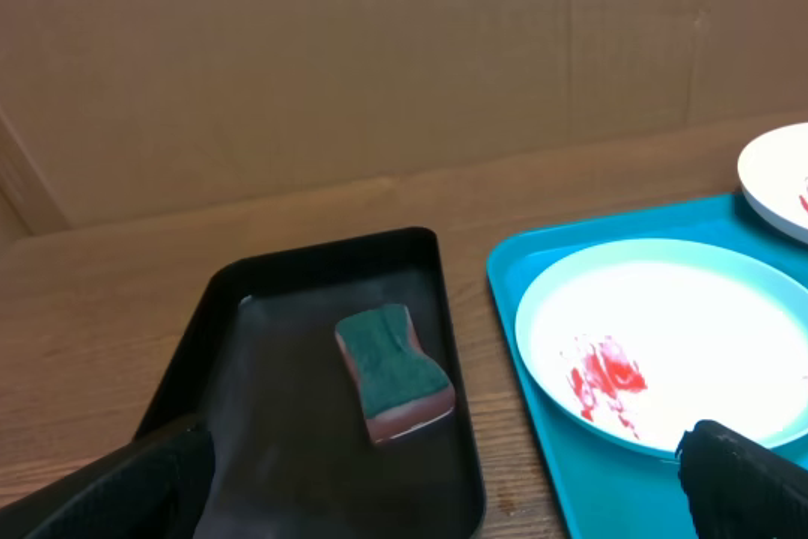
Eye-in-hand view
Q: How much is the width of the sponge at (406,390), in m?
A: It's about 0.047 m across.
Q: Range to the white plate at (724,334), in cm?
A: The camera is 31.2 cm from the white plate at (724,334).
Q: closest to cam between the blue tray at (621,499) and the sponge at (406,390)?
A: I'd say the blue tray.
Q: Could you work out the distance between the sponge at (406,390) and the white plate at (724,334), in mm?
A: I'd say 207 mm.
